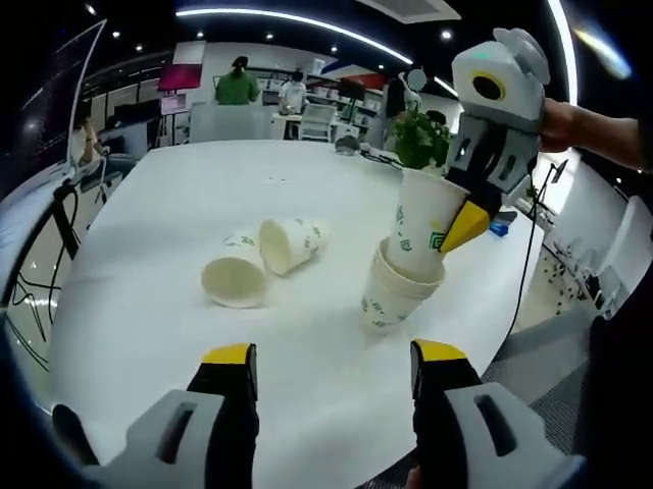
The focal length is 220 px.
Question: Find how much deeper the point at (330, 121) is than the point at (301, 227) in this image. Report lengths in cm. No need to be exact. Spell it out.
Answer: two hundred fifty centimetres

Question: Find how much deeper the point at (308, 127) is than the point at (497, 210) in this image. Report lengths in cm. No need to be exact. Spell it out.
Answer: two hundred fifty-four centimetres

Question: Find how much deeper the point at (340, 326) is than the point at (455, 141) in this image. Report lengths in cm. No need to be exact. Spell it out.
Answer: eight centimetres

